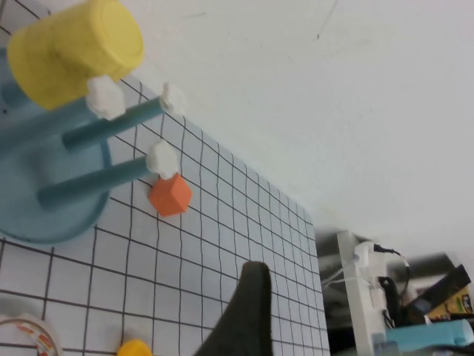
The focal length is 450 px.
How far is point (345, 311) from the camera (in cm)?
115.8
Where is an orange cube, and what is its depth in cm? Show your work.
Location: (170, 196)
Endpoints: (154, 206), (186, 184)
Size in pixels = sqrt((186 - 154)^2 + (206 - 184)^2) = 39 px
Actual size ≈ 4.9 cm
Depth = focal length * actual size / size in pixels = 450 * 4.9 / 39 = 56.5 cm
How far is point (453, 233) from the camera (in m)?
1.068
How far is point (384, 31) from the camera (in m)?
0.547
